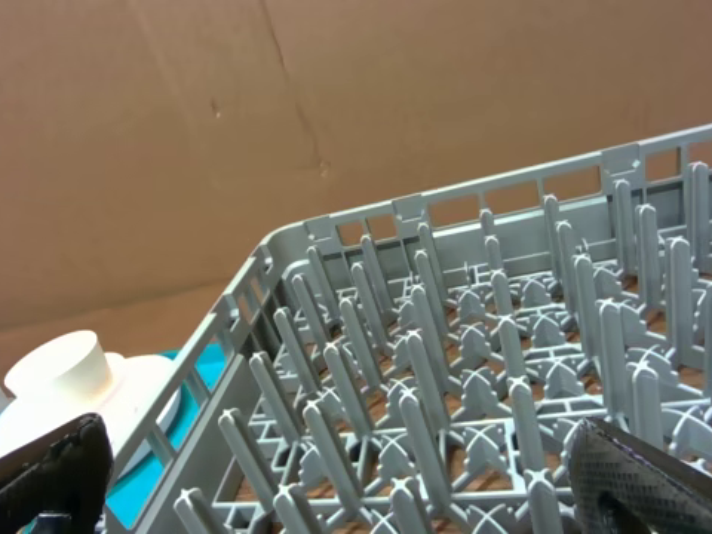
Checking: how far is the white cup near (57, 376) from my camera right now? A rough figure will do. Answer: 15 inches
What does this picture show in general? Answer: A grey plastic dish rack with rows of upright pegs stands in front of a brown backdrop, with white crockery on a turquoise surface to the left and dark gripper fingers at the bottom corners.
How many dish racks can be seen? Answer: There is one dish rack.
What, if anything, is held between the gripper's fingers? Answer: Nothing
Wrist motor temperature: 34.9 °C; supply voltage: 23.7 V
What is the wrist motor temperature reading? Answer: 34.9 °C
